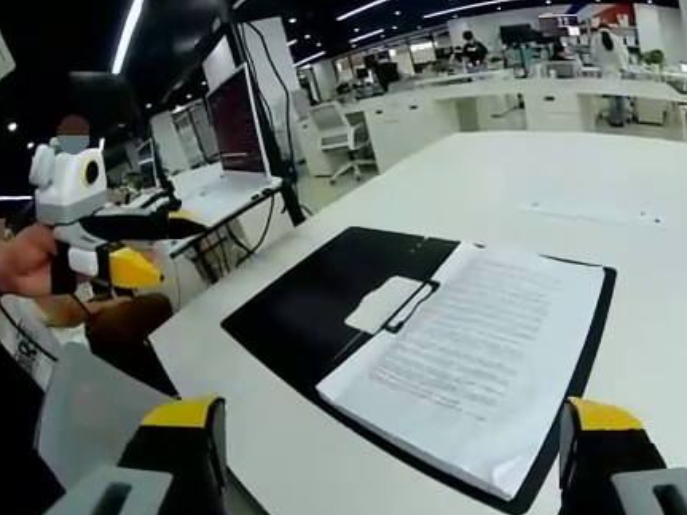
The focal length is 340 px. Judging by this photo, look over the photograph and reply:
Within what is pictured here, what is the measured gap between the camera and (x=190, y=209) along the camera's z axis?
0.741 m

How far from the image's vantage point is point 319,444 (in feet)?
0.914

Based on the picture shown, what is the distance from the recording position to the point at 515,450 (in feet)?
0.649

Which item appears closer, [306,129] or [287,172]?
[287,172]

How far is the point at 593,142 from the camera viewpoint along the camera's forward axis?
0.713m

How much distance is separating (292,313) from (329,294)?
0.060 meters

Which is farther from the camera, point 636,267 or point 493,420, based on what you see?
point 636,267

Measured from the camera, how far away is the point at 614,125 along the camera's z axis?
3.060 meters

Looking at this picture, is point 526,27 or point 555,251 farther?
point 526,27

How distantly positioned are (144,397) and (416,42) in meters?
6.137

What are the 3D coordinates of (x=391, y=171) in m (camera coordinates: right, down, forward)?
(0.134, -0.248, 0.938)

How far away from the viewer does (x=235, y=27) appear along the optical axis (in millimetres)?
609

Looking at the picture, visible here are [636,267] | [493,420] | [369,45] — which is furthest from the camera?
[369,45]

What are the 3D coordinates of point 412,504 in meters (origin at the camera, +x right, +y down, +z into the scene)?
(0.045, 0.188, 0.201)

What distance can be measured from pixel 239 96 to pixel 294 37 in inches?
210.28

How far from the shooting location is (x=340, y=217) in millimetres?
736

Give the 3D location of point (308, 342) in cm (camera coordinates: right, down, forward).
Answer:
(-4.5, 10.5, 41.1)

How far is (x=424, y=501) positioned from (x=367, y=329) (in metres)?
0.219

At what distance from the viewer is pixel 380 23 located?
4.719 m

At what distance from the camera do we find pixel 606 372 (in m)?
0.223

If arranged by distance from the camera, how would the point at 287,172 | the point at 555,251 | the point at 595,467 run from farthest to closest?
the point at 287,172 > the point at 555,251 > the point at 595,467

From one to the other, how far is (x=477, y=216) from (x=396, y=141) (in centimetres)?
246.5

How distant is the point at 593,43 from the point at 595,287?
461.6 centimetres
